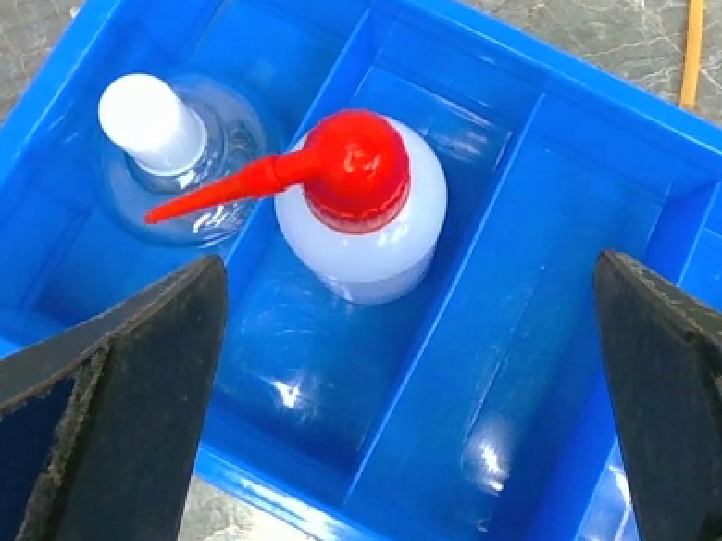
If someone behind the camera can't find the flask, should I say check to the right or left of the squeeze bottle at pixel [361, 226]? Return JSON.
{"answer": "left"}
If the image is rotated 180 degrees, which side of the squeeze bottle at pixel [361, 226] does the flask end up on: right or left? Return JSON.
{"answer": "right"}
